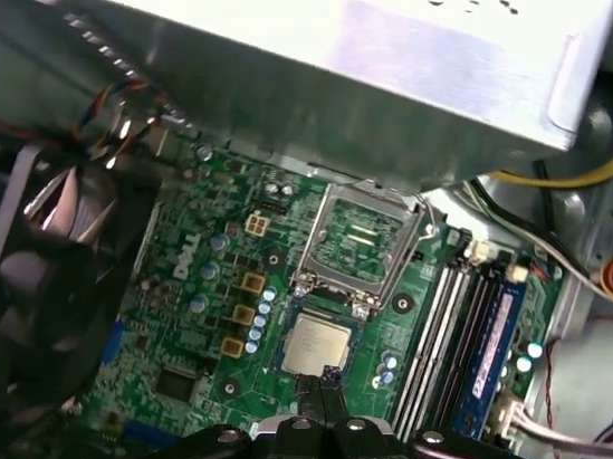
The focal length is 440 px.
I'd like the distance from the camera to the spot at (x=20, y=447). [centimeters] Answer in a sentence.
The z-distance from the camera to the spot at (x=20, y=447) is 19.5 cm.
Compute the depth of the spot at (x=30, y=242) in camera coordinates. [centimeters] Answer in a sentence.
The photo places the spot at (x=30, y=242) at a depth of 13.1 cm.
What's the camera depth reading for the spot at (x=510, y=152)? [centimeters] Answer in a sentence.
Looking through the camera, the spot at (x=510, y=152) is about 11.9 cm away.
